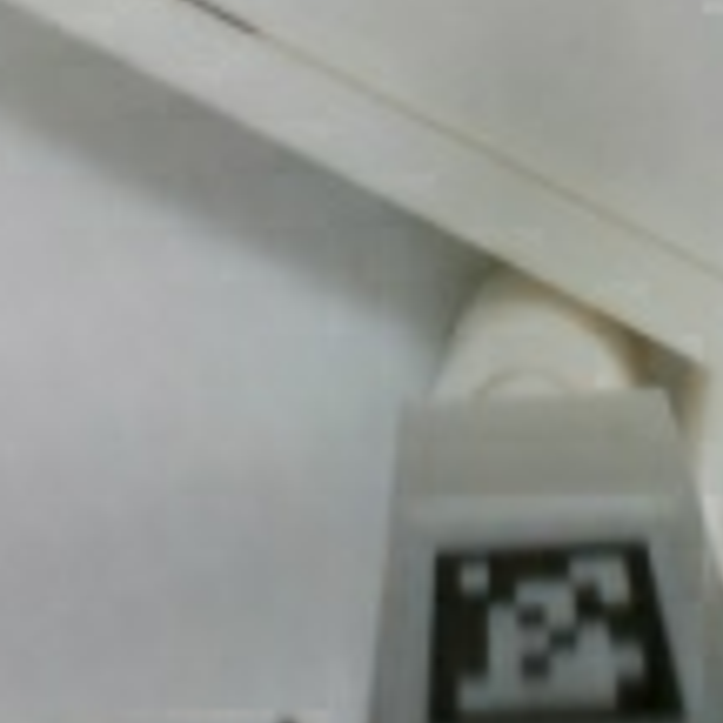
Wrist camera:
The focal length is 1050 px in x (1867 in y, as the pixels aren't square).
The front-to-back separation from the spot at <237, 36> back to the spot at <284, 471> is 0.03 m.
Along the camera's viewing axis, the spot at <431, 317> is 0.16 m out.
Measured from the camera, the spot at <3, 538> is 0.18 m away.
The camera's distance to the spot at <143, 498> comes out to 0.17 m.
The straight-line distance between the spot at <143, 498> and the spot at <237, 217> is 0.03 m.
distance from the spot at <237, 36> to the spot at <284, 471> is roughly 0.05 m
